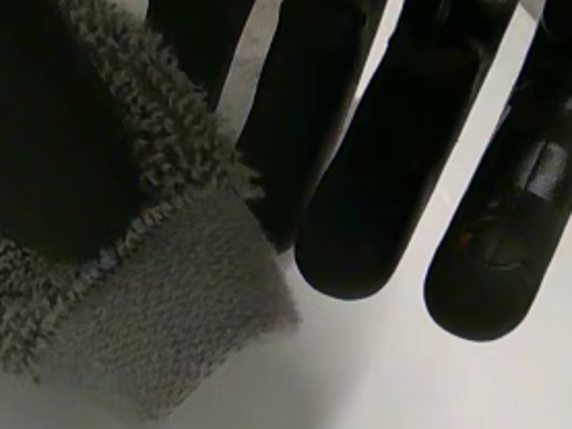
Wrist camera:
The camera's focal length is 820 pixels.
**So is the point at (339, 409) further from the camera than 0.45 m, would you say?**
No.

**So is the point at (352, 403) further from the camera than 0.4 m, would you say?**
No.

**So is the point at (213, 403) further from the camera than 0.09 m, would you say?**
Yes.

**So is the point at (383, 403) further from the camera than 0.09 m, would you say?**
Yes.

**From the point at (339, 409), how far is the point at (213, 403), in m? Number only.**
0.038

